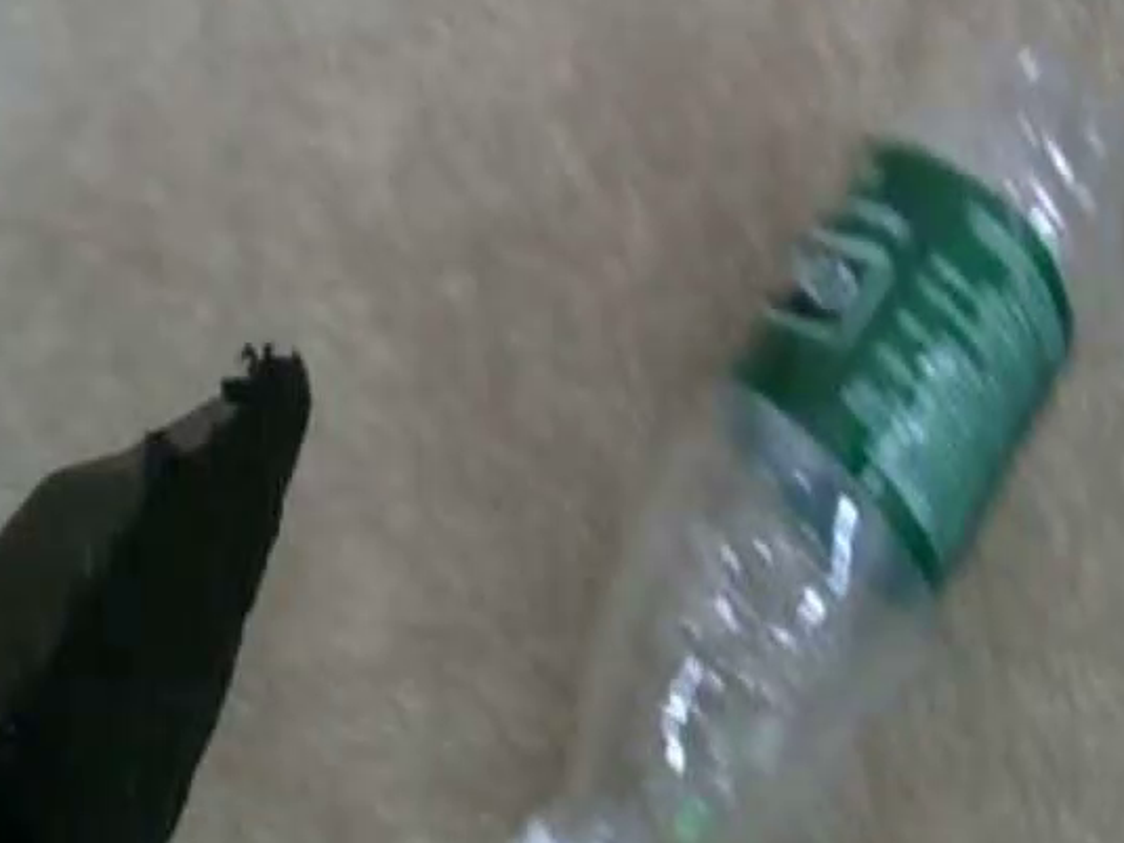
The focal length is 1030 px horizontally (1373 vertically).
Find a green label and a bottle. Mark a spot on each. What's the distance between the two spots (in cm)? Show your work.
Green label: at (914, 343), depth ≈ 20.0 cm
Bottle: at (816, 505), depth ≈ 19.9 cm
Gap across the image ≈ 3.1 cm
Depth gap = 20.0 - 19.9 = 0.1 cm
Total distance = √(gap across the image² + depth gap²) = √(3.1² + 0.1²) = 3.1 cm
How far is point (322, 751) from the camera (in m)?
0.239
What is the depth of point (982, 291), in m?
0.202
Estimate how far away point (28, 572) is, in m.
0.083
